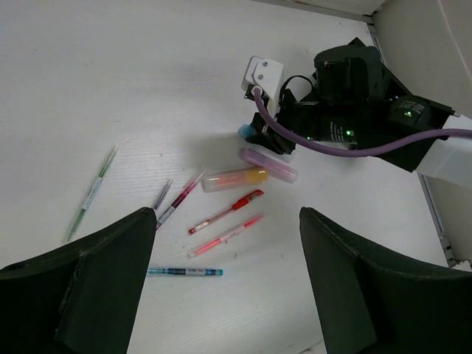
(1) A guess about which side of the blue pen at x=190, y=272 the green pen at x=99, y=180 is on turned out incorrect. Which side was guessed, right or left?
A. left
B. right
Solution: B
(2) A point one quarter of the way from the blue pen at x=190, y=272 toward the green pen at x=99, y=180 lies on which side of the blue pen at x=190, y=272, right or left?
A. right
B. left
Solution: B
